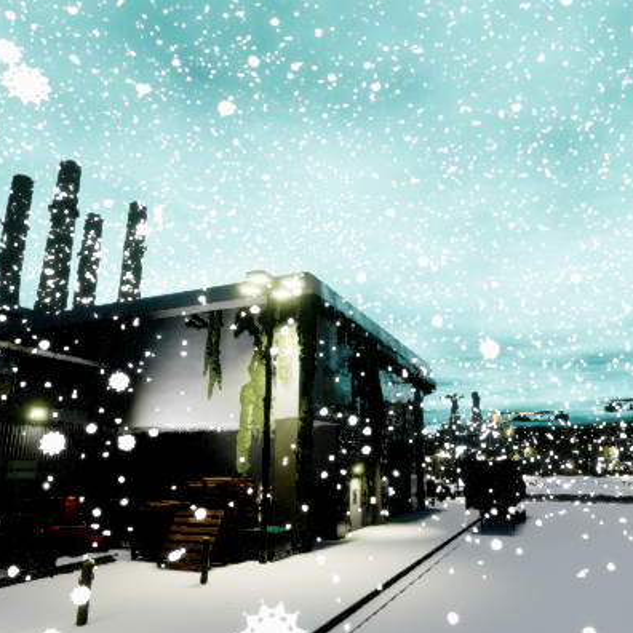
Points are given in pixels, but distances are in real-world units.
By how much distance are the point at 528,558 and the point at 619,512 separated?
74.1ft

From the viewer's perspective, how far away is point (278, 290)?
1992cm

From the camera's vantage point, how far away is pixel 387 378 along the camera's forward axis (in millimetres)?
32565

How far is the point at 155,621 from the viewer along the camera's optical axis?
1067cm

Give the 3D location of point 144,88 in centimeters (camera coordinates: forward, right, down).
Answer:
(811, -261, -346)

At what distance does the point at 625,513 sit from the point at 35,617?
3648cm

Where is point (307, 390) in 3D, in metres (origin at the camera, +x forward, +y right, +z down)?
(20.46, -0.31, 3.05)

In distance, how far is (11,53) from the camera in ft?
10.2

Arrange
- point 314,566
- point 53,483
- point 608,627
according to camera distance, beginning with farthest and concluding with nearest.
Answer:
1. point 53,483
2. point 314,566
3. point 608,627

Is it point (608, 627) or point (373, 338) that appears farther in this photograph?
point (373, 338)

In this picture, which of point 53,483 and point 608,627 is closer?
point 608,627

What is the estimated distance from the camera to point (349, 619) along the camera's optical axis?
11.1 meters

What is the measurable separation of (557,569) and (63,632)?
1453cm

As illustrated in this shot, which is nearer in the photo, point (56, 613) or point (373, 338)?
point (56, 613)

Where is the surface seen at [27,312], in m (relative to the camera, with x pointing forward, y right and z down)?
(42.66, -23.25, -0.16)

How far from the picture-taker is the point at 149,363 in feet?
79.2

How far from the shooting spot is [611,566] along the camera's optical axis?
1168 centimetres

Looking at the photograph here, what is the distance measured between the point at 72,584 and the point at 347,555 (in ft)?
28.9

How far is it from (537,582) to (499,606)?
10.6ft

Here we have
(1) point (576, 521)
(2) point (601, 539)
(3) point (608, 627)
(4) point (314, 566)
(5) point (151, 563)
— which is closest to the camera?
(3) point (608, 627)

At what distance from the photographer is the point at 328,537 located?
71.9 feet

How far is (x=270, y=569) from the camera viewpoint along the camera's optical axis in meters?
15.7

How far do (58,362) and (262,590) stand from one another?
534 inches
